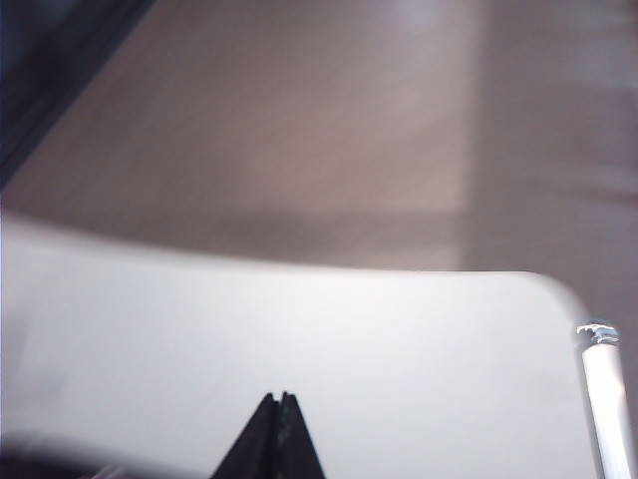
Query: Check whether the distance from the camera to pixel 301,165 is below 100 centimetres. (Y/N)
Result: N
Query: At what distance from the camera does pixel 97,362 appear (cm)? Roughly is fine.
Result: 40 centimetres
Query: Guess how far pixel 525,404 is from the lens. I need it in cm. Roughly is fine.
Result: 36 centimetres
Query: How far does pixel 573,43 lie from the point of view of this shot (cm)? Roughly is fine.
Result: 179 centimetres
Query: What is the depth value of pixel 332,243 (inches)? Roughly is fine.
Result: 51 inches
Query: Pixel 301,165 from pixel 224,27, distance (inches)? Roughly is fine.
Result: 35 inches
